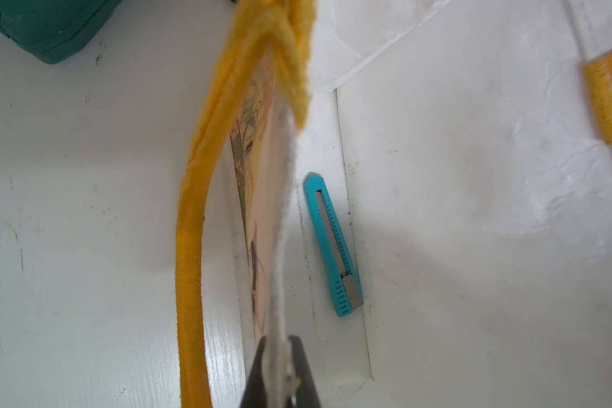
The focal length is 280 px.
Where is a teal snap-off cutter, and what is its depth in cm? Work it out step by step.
Pixel: (341, 274)
Edges: (315, 173), (351, 311)
Apparent span = sqrt((351 - 315)**2 + (311 - 173)**2) = 143 px
Actual span ~ 14.3 cm
Depth = focal length * actual span / apparent span = 280 * 14.3 / 143 = 28.0 cm
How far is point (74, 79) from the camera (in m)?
0.24
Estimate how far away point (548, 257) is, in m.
0.19
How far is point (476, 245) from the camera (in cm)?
21.5
